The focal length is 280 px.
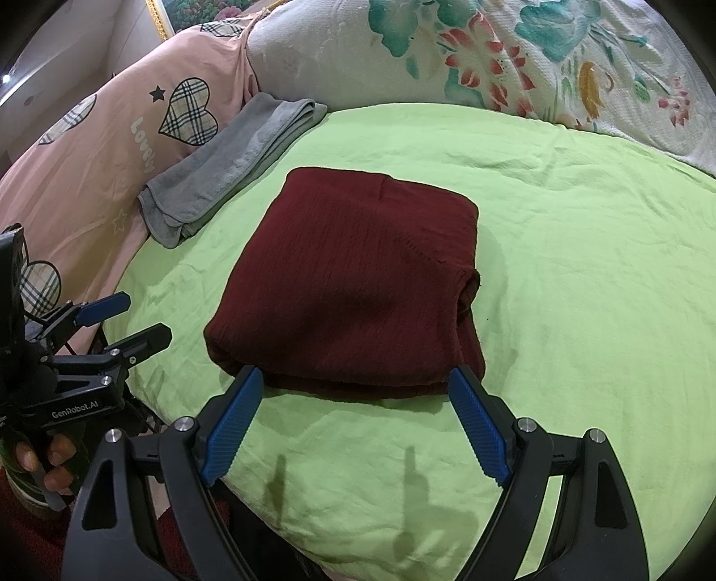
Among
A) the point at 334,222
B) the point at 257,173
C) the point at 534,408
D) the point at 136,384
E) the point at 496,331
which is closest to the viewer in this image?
the point at 534,408

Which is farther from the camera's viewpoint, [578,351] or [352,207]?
[352,207]

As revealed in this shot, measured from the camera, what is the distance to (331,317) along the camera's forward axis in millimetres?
198

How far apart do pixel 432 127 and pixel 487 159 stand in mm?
144

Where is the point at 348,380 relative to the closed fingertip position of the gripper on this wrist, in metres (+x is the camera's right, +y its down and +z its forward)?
(-0.006, 0.024, 0.062)

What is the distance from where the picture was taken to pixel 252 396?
0.361 ft

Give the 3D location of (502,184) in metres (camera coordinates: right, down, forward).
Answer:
(0.211, -0.158, 0.330)

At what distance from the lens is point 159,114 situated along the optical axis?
41.5 cm

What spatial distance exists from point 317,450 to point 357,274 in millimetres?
142

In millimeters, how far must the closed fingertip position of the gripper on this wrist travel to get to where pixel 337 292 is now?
81

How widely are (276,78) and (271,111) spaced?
0.376 ft

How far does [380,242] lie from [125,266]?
0.607m

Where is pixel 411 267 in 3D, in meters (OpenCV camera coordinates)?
(0.044, -0.021, 0.212)

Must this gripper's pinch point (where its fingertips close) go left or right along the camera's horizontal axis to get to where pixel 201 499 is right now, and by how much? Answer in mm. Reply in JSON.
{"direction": "left", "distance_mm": 39}

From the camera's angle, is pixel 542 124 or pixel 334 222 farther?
pixel 542 124

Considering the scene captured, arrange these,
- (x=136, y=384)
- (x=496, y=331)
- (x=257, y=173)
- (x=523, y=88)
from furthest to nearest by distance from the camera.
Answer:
1. (x=257, y=173)
2. (x=523, y=88)
3. (x=136, y=384)
4. (x=496, y=331)

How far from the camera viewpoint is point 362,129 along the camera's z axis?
1.621 feet

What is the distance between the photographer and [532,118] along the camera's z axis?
383mm

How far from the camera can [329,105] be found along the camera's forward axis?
0.586 m

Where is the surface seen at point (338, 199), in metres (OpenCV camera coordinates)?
(-0.016, -0.098, 0.269)

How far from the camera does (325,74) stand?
51.3 cm

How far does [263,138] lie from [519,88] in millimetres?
559

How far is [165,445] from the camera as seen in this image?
6.2cm

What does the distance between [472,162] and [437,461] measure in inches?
15.69

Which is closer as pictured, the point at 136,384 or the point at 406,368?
the point at 406,368

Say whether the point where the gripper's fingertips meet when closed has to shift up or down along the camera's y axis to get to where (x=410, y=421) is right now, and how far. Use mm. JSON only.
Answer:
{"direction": "down", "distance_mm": 58}

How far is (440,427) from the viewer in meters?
0.181
